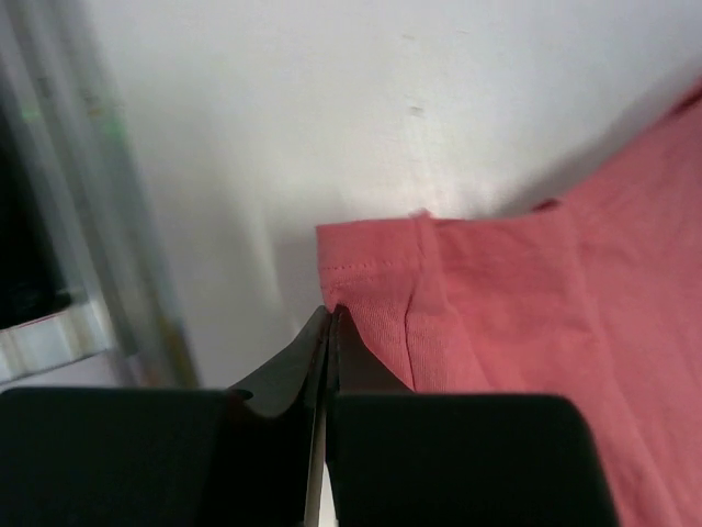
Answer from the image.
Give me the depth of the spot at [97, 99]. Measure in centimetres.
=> 19.3cm
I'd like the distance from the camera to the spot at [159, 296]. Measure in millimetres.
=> 199mm
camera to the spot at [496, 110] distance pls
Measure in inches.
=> 7.9in
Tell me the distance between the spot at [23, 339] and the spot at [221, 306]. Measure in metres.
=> 0.092m
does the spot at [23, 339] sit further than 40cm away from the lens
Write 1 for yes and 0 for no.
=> 0
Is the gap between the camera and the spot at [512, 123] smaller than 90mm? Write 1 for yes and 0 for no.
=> 0
